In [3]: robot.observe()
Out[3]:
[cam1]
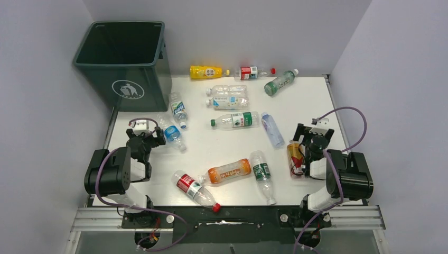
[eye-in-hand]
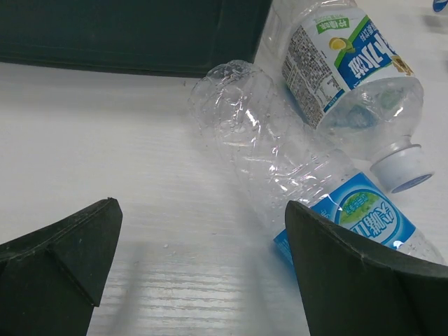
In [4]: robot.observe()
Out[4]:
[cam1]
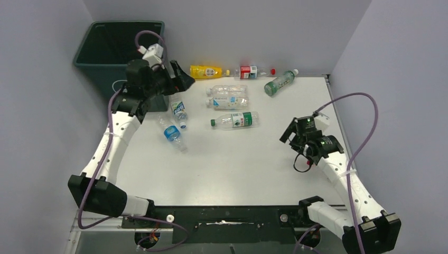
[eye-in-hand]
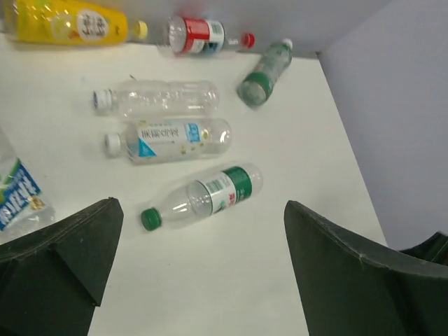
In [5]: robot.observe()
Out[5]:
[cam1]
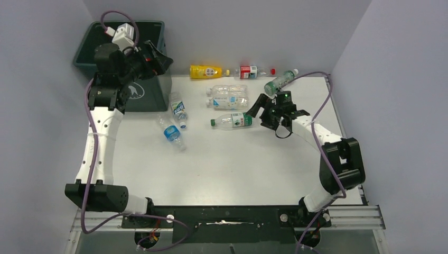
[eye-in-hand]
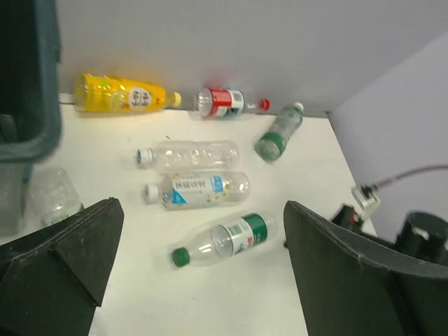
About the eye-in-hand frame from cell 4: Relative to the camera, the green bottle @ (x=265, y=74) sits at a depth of 25.0 inches.
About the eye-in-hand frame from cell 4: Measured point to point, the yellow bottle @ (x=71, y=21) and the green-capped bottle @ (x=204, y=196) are 12.8 inches apart.
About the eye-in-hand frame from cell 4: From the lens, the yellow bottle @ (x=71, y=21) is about 17.1 inches away.
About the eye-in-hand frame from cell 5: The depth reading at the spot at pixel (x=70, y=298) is 3.7 inches.
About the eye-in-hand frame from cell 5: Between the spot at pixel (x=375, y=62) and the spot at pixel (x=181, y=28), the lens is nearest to the spot at pixel (x=181, y=28).
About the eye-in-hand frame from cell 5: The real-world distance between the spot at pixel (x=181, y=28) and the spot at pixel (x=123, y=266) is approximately 16.5 inches.
